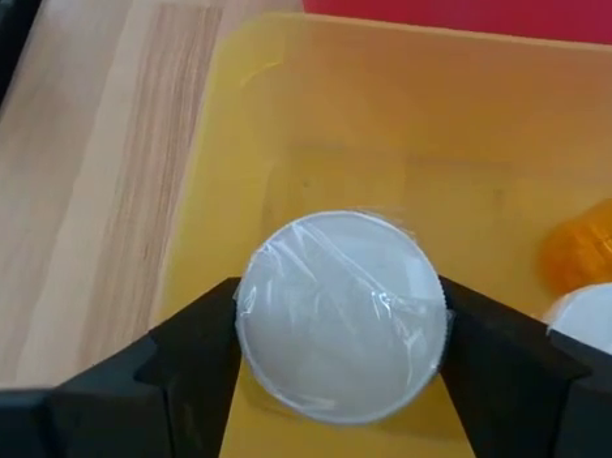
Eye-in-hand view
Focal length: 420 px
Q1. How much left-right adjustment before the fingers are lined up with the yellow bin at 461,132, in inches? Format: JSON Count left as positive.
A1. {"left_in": -2.0}

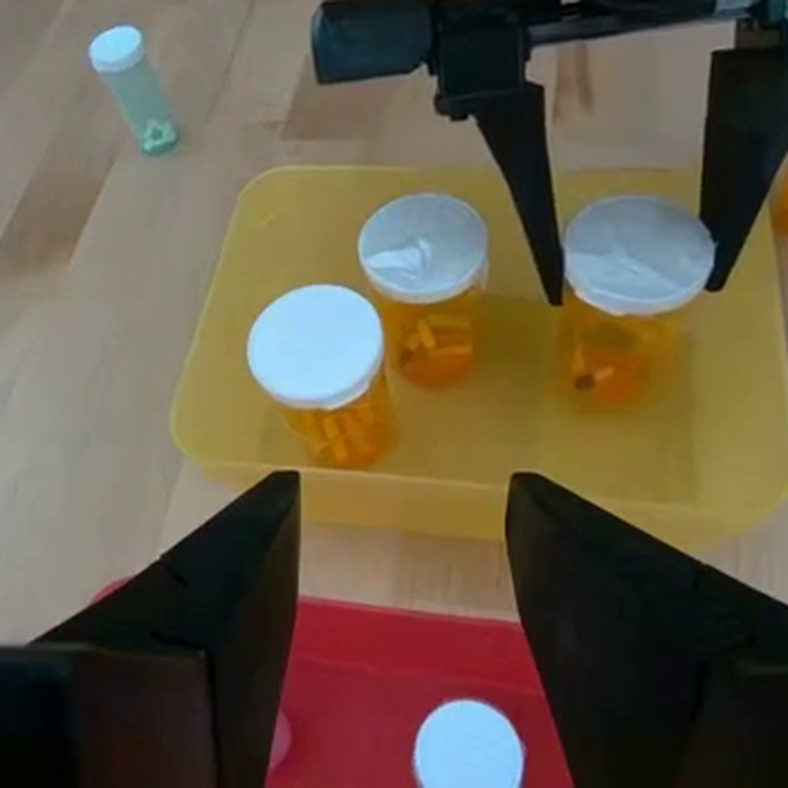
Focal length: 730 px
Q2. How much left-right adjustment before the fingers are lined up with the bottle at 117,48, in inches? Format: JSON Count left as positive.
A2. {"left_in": 4.6}

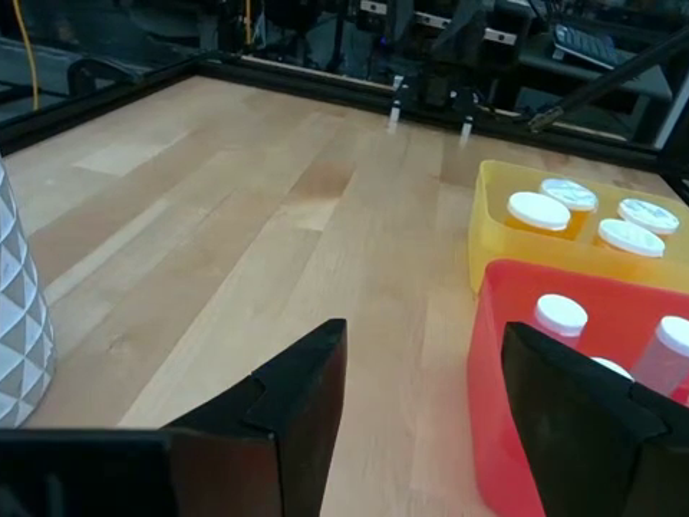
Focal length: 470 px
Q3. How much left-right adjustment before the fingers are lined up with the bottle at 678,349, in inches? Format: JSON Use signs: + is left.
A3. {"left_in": -5.7}

